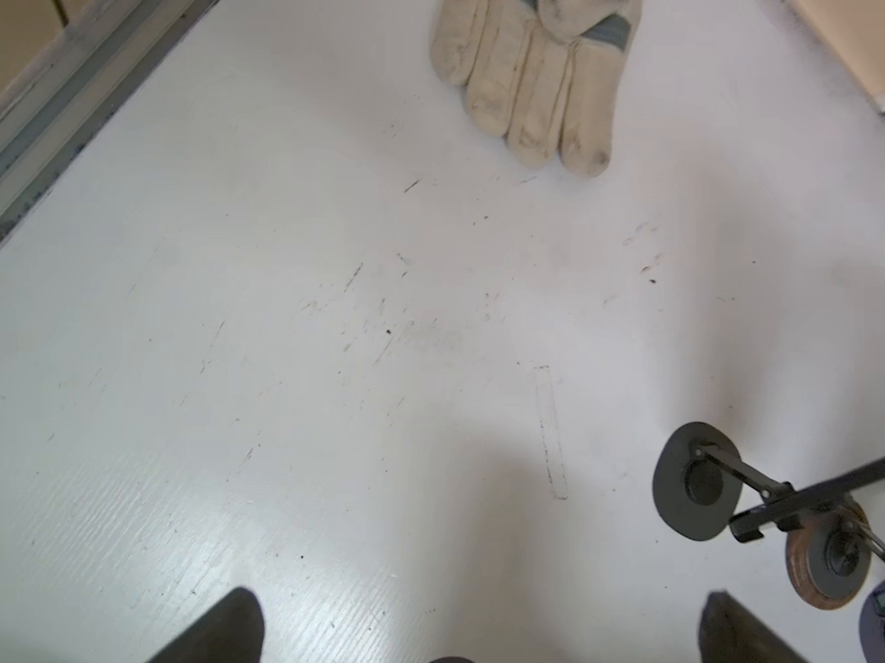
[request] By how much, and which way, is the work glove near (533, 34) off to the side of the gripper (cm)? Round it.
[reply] My estimate is 4 cm right.
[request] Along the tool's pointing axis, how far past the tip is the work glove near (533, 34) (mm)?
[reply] Approximately 299 mm.
